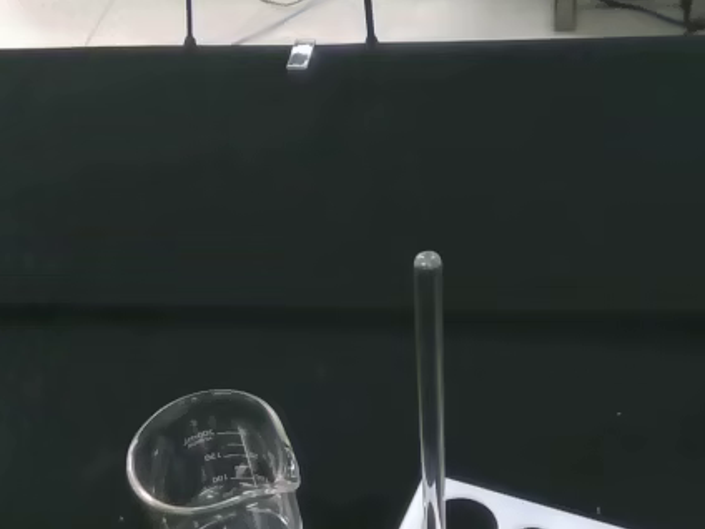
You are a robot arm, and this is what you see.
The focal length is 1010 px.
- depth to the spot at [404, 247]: 0.68 m
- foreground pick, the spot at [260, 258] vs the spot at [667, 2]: The spot at [260, 258]
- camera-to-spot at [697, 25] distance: 2.32 m
